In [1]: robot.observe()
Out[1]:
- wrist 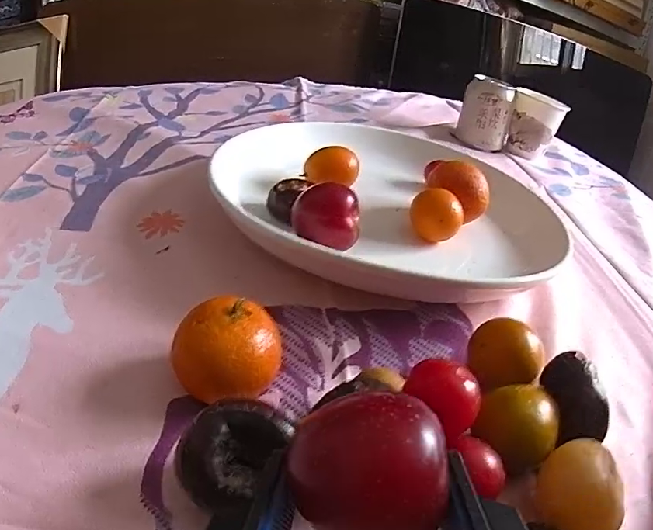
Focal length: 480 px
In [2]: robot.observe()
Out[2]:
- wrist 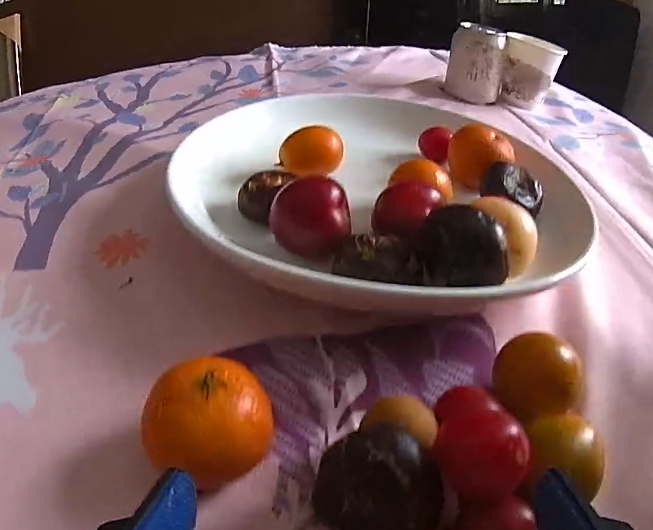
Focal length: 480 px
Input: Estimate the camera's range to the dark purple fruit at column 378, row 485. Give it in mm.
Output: 122 mm
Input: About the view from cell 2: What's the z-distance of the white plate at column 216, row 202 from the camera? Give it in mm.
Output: 273 mm
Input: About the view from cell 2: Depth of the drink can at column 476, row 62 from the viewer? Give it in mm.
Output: 484 mm
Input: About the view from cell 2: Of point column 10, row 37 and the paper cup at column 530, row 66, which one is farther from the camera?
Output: point column 10, row 37
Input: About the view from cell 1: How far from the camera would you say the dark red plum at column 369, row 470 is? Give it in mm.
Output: 89 mm
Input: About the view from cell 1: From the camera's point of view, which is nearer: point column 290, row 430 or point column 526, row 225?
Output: point column 290, row 430
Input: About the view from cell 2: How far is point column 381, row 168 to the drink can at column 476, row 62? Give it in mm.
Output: 254 mm
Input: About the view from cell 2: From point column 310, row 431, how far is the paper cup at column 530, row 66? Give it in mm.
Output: 491 mm
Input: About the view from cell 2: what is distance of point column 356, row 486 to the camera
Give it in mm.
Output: 125 mm
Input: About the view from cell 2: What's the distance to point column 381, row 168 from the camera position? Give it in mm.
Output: 333 mm
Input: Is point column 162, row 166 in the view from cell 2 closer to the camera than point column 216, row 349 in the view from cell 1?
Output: nope
